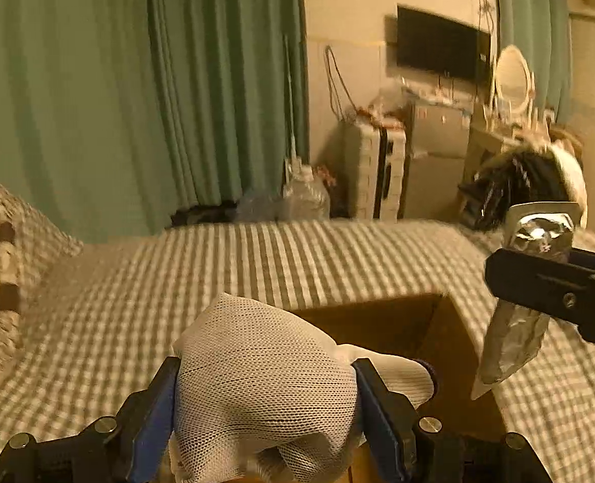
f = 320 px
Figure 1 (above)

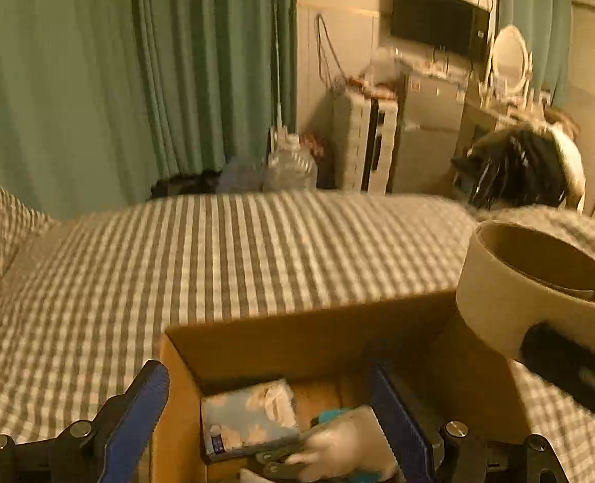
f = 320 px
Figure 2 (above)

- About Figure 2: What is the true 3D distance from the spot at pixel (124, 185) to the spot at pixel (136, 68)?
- 794 millimetres
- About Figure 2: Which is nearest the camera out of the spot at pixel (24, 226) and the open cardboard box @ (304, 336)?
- the open cardboard box @ (304, 336)
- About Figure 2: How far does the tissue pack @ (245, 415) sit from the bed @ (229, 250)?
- 215 millimetres
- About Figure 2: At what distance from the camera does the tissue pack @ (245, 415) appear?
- 207 millimetres
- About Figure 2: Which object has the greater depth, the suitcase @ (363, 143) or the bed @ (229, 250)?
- the suitcase
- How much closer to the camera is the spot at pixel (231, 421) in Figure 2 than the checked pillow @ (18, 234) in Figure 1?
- 119 millimetres
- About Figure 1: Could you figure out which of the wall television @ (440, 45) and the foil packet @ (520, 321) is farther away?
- the wall television
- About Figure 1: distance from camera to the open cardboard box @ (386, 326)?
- 265 millimetres
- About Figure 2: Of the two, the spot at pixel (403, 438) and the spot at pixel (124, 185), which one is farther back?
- the spot at pixel (124, 185)
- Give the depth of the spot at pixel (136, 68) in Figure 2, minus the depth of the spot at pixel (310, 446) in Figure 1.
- 1415 millimetres
